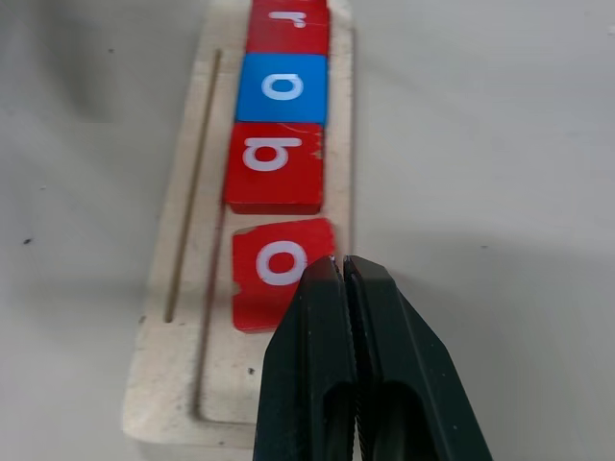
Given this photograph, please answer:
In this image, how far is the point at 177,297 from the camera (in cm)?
11.5

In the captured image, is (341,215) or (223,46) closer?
(341,215)

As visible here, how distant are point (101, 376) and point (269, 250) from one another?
60mm

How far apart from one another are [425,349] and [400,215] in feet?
0.23

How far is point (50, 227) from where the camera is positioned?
0.13 meters

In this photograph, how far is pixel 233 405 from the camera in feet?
0.34

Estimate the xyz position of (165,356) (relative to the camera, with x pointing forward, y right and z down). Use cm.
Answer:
(10.9, -4.0, 3.7)

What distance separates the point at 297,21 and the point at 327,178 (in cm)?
6.9

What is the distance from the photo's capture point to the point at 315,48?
14.4cm

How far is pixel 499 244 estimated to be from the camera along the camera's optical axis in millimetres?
125

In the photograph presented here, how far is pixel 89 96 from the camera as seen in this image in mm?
147

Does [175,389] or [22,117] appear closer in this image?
[175,389]

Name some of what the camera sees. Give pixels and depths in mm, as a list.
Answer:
- letter blocks [274,165]: 123 mm
- wooden tray [184,316]: 112 mm

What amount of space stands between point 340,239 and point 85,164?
0.10m

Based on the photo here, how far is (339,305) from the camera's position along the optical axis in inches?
2.82

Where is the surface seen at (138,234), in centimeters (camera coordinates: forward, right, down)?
(12.5, -5.4, 0.1)

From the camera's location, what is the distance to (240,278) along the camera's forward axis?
0.11 metres

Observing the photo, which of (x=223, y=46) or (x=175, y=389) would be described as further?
(x=223, y=46)
